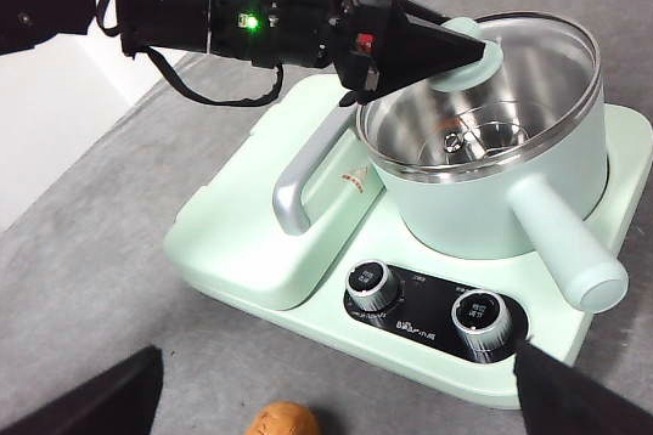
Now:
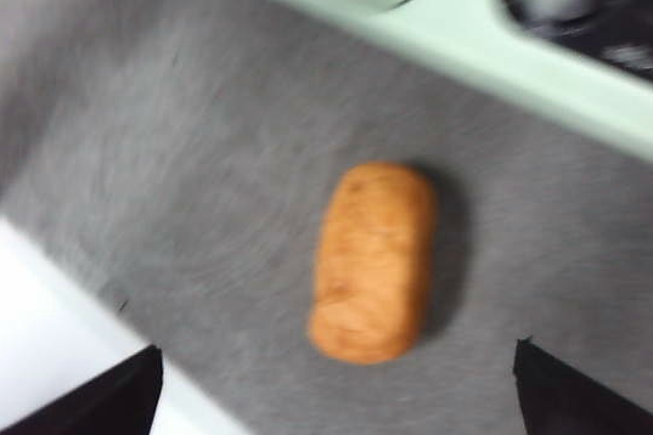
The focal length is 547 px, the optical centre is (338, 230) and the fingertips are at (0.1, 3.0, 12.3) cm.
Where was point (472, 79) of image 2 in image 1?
[338, 347]
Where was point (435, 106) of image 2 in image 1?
[328, 370]
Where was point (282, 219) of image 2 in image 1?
out of view
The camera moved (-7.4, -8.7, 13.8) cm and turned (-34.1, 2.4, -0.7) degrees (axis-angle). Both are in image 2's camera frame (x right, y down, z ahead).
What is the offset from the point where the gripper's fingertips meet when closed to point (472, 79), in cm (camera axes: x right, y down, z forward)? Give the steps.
Match in image 1: (338, 347)
Lens distortion: small
Corrected for the turn = (338, 347) rotated by (34.1, -2.4, 0.7) degrees = (314, 8)
Shift in x = 314 − 472 = -158 px
Pixels from centre = 314 − 338 = -24 px
Depth = (focal length × move right − pixels from centre × move ahead) ÷ shift = (547 × (-7.4) − (-24) × 13.8) ÷ (-158) = (-4047.8 − (-331.2)) ÷ (-158) = -3716.6 ÷ (-158) = 23.5 cm
Right of the camera = (x − centre x) × depth ÷ focal length = (472 − 338) × 23.5 ÷ 547 = 5.8 cm
Down from the camera = (y − centre y) × depth ÷ focal length = (79 − 230) × 23.5 ÷ 547 = -6.5 cm
From the fingertips = (right, down, depth) − fingertips = (5.8, -6.5, 23.5) − (0.1, 3.0, 12.3) = (5.7, -9.5, 11.2) cm
If I closed now, would that point be between the fingertips? no
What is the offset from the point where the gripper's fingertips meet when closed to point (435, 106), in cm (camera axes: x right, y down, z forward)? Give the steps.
Match in image 1: (328, 370)
Lens distortion: small
Corrected for the turn = (328, 370) rotated by (34.1, -2.4, 0.7) degrees = (304, 33)
Shift in x = 304 − 435 = -131 px
Pixels from centre = 304 − 338 = -34 px
Depth = (focal length × move right − pixels from centre × move ahead) ÷ shift = (547 × (-7.4) − (-34) × 13.8) ÷ (-131) = (-4047.8 − (-469.2)) ÷ (-131) = -3578.6 ÷ (-131) = 27.3 cm
Right of the camera = (x − centre x) × depth ÷ focal length = (435 − 338) × 27.3 ÷ 547 = 4.8 cm
Down from the camera = (y − centre y) × depth ÷ focal length = (106 − 230) × 27.3 ÷ 547 = -6.2 cm
From the fingertips = (right, down, depth) − fingertips = (4.8, -6.2, 27.3) − (0.1, 3.0, 12.3) = (4.7, -9.2, 15.0) cm
If I closed now, would that point be between the fingertips? no
